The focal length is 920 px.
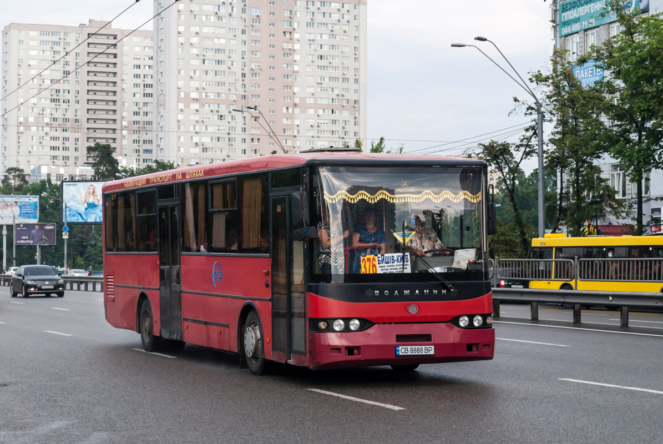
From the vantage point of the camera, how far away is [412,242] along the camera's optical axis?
34.3 feet

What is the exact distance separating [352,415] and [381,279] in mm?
2089

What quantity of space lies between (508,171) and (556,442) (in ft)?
134

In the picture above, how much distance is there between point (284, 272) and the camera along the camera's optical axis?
36.1ft

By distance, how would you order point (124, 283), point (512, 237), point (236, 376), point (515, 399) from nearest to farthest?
point (515, 399), point (236, 376), point (124, 283), point (512, 237)

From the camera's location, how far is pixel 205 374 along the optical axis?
480 inches

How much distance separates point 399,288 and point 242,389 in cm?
216

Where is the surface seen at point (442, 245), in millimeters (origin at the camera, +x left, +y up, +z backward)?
(-1280, -272, -10594)

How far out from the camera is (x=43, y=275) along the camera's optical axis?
4300 centimetres

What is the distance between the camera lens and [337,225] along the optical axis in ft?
33.9

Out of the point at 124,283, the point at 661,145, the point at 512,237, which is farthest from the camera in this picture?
the point at 512,237

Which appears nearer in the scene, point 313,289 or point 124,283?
point 313,289

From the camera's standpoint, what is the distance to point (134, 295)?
16.1 meters

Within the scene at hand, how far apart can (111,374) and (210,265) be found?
80.6 inches

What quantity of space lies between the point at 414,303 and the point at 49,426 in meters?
4.15

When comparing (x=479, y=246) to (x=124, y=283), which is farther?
(x=124, y=283)

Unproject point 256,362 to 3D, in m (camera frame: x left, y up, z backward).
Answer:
(0.97, -1.81, -11.87)

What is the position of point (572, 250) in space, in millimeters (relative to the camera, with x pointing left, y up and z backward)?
(-9155, -1084, -34844)

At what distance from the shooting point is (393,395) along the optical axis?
991 cm

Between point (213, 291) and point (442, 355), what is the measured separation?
12.9 ft

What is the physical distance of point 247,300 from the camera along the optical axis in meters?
12.0

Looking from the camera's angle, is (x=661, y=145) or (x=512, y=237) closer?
(x=661, y=145)

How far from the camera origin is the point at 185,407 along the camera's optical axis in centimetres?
937
